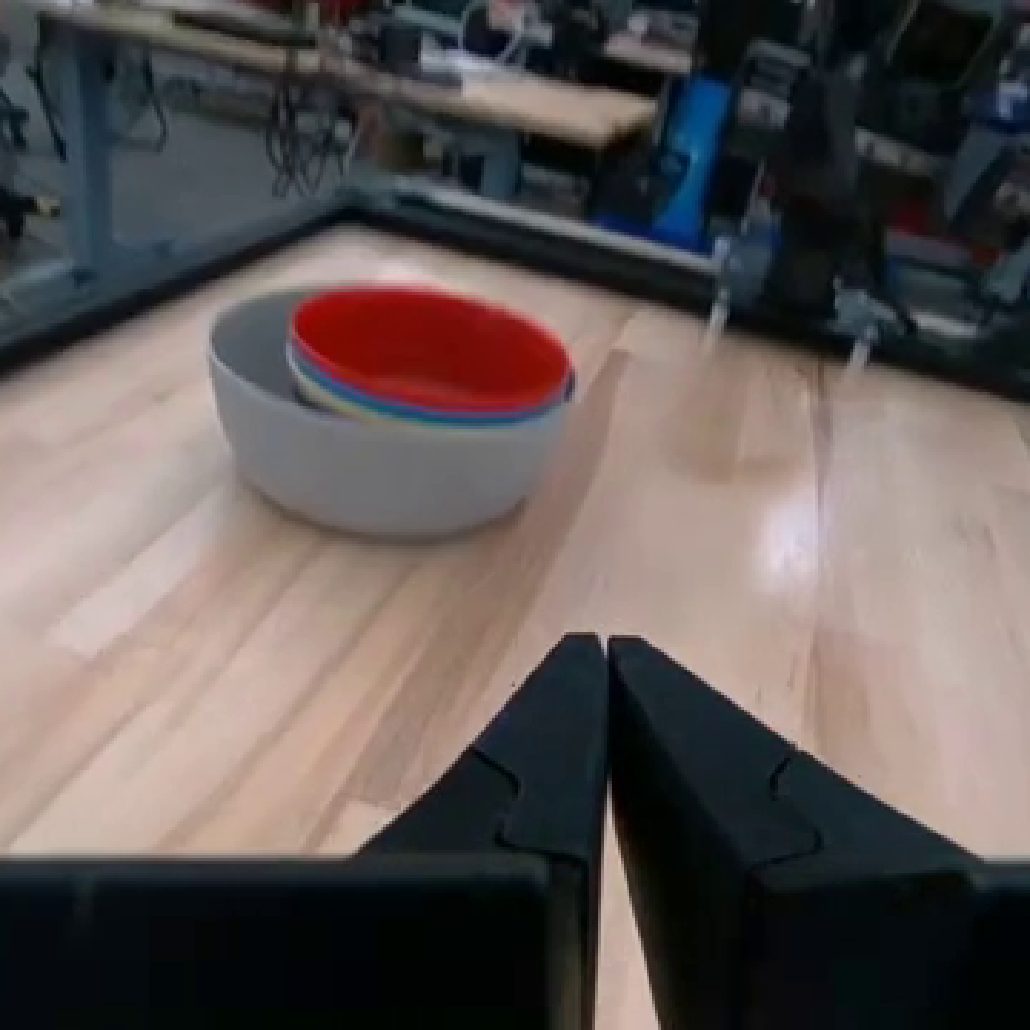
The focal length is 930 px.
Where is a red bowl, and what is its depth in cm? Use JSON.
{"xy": [422, 347], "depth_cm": 44.4}
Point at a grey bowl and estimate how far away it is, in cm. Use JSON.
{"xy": [404, 482], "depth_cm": 35.2}
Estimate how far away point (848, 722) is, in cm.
33.5
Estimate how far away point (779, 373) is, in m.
0.639
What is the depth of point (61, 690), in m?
0.280
